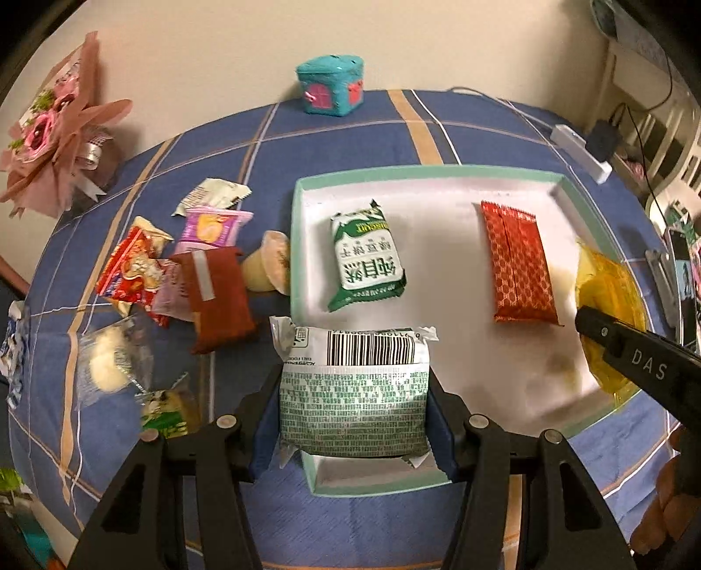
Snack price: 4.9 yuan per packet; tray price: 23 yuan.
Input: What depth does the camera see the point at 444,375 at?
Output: I'd say 16.1 cm.
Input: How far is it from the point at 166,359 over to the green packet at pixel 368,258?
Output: ~18.1 cm
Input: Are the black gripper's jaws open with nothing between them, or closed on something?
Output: The gripper is closed on a packet.
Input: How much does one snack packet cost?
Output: One snack packet costs 4.9 yuan.
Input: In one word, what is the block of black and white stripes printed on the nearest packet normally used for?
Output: Scanning
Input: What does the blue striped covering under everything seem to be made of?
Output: Woven cloth
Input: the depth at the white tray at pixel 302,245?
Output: It's 20.2 cm away.
